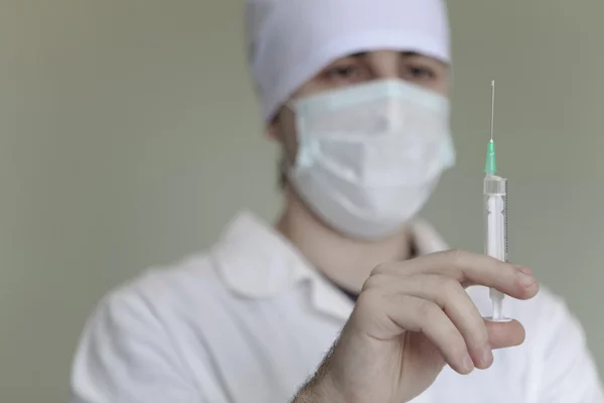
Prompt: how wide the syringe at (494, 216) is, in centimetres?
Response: 1.3 cm

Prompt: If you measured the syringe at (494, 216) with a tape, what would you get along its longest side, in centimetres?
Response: 13.8 cm.

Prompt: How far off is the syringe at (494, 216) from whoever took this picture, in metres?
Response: Roughly 0.637 m from the viewpoint.

